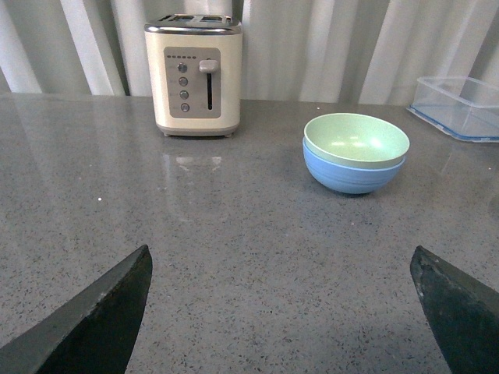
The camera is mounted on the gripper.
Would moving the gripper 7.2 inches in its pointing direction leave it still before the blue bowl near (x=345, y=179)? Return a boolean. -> true
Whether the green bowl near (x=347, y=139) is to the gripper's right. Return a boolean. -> true
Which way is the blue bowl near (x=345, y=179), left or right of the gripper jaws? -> right
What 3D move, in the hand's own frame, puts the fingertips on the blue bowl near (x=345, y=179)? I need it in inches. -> right by 4.4 inches / down by 4.3 inches / forward by 10.4 inches
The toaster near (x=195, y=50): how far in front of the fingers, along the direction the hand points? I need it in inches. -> 16.9 inches
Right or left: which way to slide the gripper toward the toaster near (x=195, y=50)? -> left
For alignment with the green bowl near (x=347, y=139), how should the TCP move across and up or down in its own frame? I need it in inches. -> right by 5.6 inches / down by 4.0 inches
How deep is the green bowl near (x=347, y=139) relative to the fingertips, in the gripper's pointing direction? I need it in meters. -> 0.378 meters
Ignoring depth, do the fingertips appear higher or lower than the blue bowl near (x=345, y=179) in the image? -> lower
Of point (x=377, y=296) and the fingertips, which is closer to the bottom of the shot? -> point (x=377, y=296)
